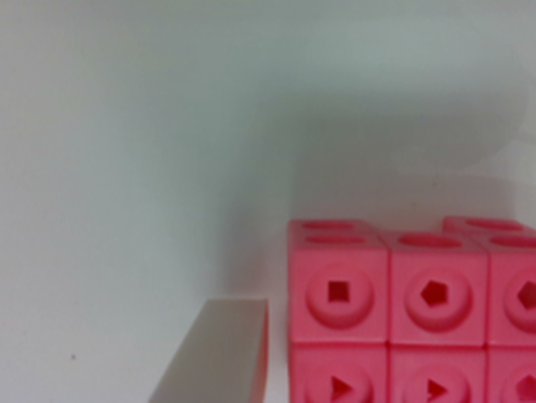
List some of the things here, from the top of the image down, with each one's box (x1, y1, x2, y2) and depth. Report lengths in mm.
pink plastic cube: [442, 216, 536, 234], 152 mm
pink plastic cube: [290, 220, 388, 343], 126 mm
pink plastic cube: [382, 232, 487, 345], 128 mm
pink plastic cube: [290, 343, 386, 403], 126 mm
pink plastic cube: [388, 345, 487, 403], 127 mm

